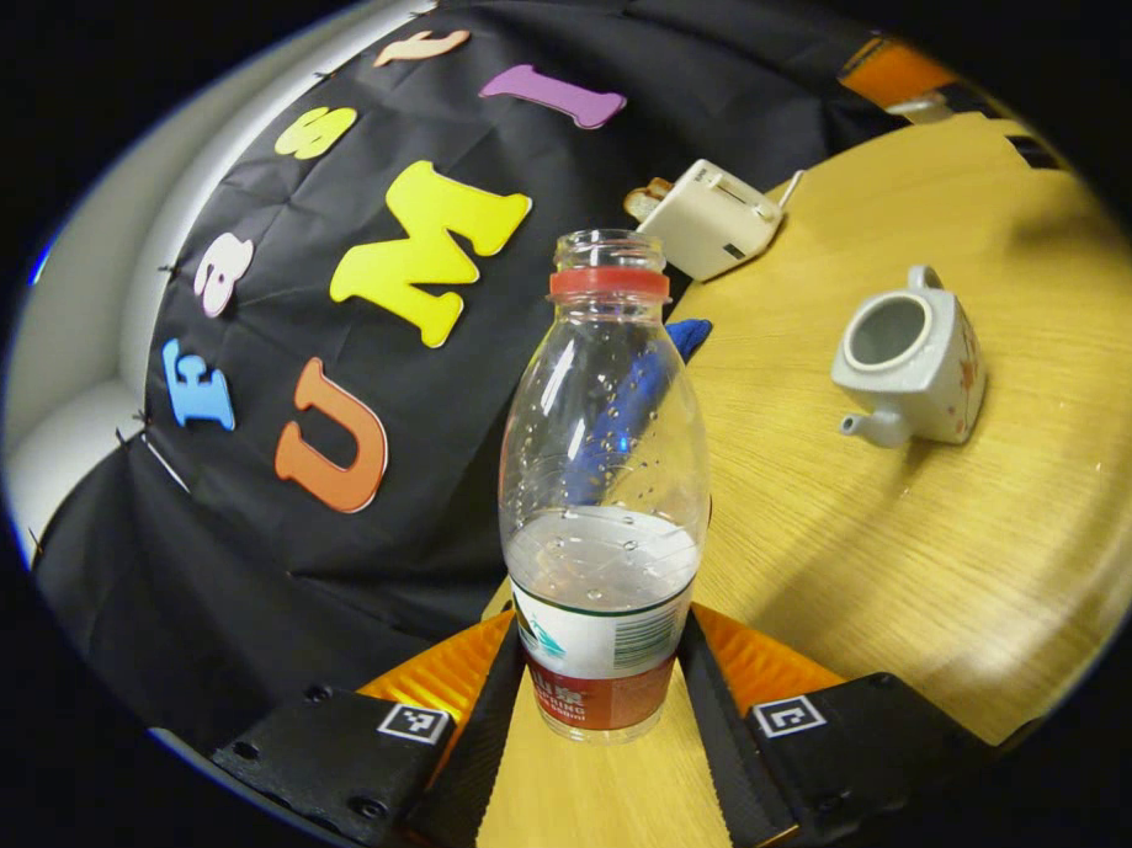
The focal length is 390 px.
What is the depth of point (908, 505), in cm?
13.7
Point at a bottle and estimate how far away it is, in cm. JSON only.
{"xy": [604, 478], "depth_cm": 8.7}
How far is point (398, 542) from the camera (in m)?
0.68
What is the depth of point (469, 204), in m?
0.53
